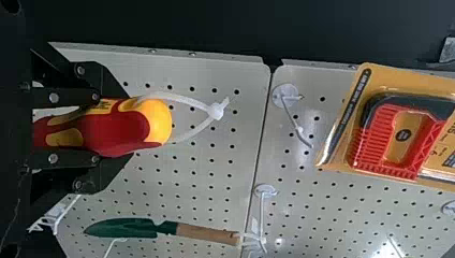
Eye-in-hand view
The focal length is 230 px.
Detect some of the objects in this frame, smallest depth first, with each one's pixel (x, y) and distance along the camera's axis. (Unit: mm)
1. red tool in packaging: [396, 133]; 232 mm
2. white pegboard hook: [283, 96]; 299 mm
3. green garden trowel: [123, 228]; 319 mm

